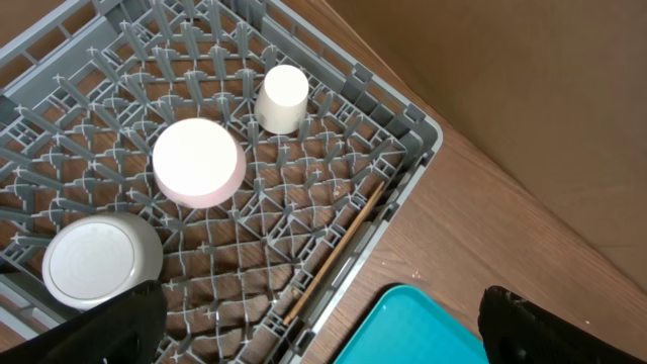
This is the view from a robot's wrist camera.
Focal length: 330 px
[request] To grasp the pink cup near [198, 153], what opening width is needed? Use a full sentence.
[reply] The breadth of the pink cup near [198, 153] is about 11.1 cm.
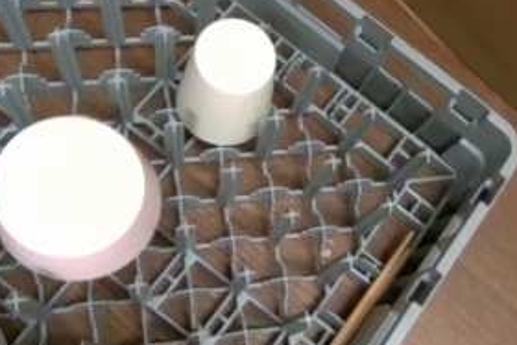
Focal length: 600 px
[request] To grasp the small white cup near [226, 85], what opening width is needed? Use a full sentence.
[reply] The breadth of the small white cup near [226, 85] is about 6.1 cm.
